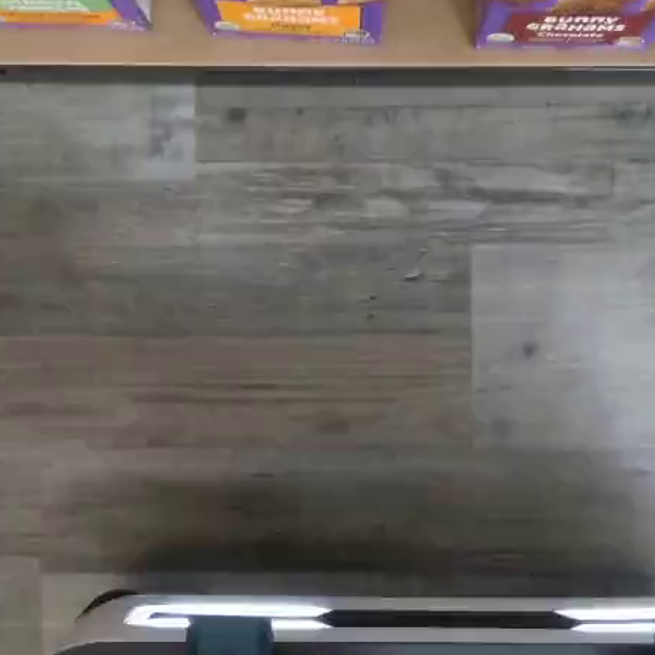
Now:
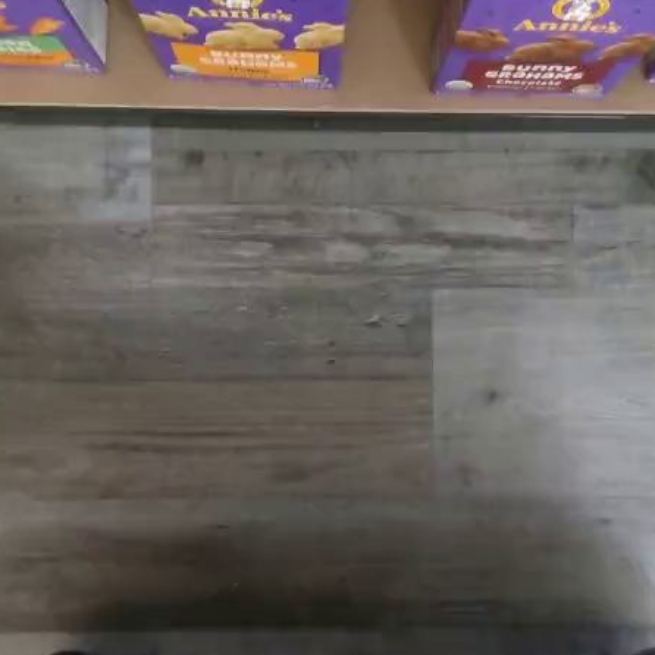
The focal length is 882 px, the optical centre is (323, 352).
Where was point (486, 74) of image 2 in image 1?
[528, 26]
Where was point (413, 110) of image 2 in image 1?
[454, 65]
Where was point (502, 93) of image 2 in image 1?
[544, 46]
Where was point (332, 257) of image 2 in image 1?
[373, 213]
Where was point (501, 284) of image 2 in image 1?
[540, 238]
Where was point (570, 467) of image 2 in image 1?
[607, 420]
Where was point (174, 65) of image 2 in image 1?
[217, 22]
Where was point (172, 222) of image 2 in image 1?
[216, 179]
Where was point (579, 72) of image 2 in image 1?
[621, 24]
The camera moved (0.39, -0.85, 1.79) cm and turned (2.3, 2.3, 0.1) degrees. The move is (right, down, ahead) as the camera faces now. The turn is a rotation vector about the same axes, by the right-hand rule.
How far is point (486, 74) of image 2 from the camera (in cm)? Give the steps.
In image 1: (528, 26)
Lens distortion: small
With the camera's turn undone = (528, 26) rotated by (-2.3, -2.3, -0.1) degrees = (488, 68)
Disparity in y = 68 − 74 = -6 px, too small to triangulate
Depth ≈ 66.4 cm
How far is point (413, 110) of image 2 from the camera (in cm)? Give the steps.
In image 1: (454, 65)
Lens distortion: small
With the camera's turn undone = (454, 65) rotated by (-2.3, -2.3, -0.1) degrees = (416, 105)
Disparity in y = 105 − 110 = -5 px, too small to triangulate
Depth ≈ 71.9 cm
